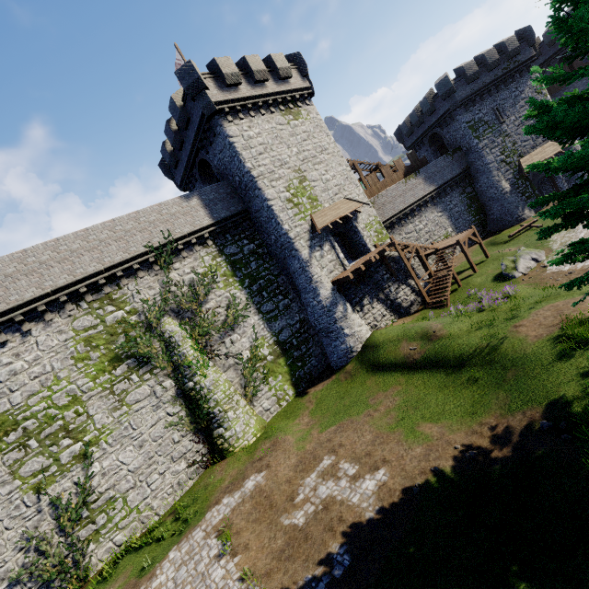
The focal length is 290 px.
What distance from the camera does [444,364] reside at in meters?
15.1

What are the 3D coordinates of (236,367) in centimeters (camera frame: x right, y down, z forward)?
(-396, 496, 1995)

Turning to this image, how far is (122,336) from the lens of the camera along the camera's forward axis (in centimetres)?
1709

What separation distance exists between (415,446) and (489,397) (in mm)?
3590

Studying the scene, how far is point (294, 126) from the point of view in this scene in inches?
923

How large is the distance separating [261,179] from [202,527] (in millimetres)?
20069

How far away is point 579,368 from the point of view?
32.3 feet

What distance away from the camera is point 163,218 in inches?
757

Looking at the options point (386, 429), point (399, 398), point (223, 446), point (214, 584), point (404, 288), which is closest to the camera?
point (214, 584)

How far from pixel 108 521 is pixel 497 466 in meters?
18.0

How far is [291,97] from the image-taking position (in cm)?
2362

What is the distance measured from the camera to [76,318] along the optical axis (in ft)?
53.2

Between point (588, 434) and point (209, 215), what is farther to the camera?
point (209, 215)

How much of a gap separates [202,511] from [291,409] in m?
7.76

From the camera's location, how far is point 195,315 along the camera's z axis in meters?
19.4

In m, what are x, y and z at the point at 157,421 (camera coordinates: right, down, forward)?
(-7.90, 7.37, 17.03)

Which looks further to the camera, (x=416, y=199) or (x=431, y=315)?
(x=416, y=199)

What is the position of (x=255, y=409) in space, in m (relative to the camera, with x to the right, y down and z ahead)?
(-2.66, 7.78, 20.00)

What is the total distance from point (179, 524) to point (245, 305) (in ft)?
41.0

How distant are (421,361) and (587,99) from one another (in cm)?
1274

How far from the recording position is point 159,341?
17781mm

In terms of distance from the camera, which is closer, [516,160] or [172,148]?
[172,148]

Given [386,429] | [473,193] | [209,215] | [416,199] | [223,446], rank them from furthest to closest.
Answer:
[473,193] → [416,199] → [209,215] → [223,446] → [386,429]
